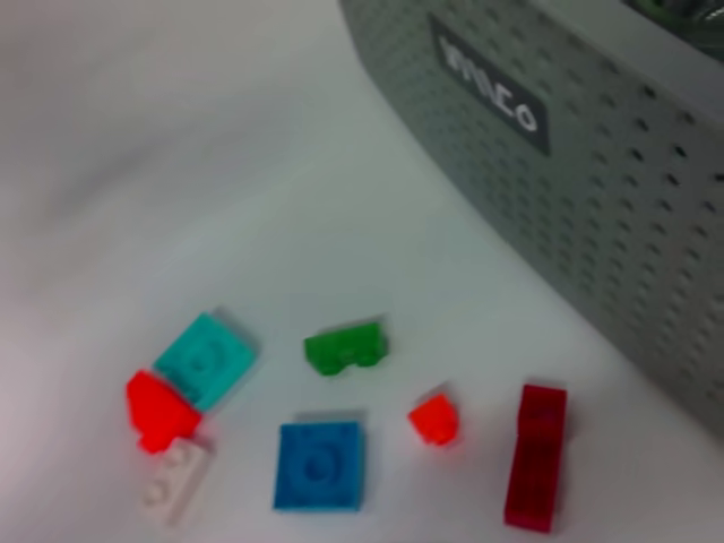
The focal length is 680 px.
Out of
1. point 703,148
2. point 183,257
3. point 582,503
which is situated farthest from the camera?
point 183,257

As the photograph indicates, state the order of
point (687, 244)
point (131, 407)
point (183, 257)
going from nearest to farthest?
point (687, 244) → point (131, 407) → point (183, 257)

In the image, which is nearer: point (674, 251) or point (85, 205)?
point (674, 251)

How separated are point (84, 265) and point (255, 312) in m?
0.104

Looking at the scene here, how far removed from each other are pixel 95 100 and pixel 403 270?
0.232 meters

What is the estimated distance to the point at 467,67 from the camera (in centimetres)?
21.3

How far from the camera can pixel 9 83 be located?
1.444 ft

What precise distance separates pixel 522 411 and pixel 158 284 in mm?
183

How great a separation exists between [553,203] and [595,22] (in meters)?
0.085

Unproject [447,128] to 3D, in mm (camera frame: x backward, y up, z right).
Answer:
(-267, 57, 31)

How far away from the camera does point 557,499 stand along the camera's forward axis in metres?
0.242

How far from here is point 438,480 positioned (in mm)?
255

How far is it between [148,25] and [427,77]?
9.89 inches

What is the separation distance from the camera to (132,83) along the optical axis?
0.409 m

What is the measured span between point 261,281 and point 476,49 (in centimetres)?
15.9

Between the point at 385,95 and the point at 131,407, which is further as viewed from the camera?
the point at 385,95

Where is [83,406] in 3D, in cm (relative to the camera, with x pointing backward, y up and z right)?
(-31.1, -5.9, -12.8)

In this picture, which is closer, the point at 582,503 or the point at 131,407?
the point at 582,503

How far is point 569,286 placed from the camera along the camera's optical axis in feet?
0.821

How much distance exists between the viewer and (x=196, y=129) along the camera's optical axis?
37.6cm

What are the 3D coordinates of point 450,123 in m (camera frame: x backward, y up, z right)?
(-0.260, 0.058, 0.031)

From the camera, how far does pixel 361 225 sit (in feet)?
1.044

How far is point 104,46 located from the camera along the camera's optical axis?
43.2 centimetres
